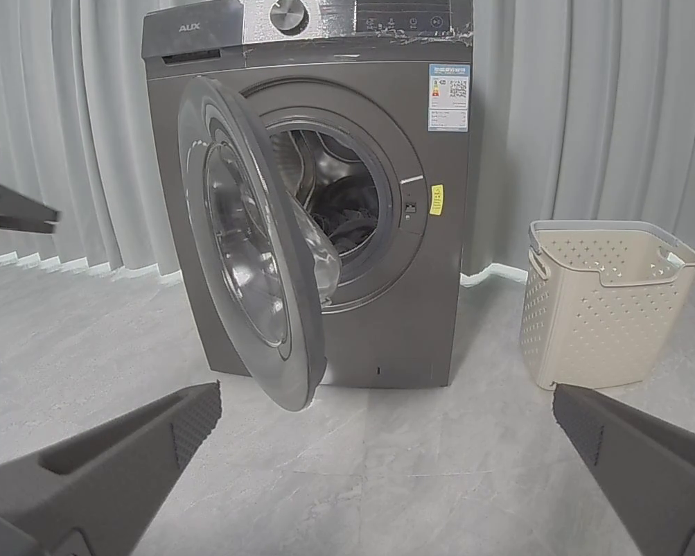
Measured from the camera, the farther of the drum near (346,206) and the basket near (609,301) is the drum.
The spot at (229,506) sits 62.9 cm from the camera.
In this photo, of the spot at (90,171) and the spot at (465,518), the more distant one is the spot at (90,171).
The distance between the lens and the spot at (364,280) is 71.6 cm.
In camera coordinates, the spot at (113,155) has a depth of 117.5 cm.
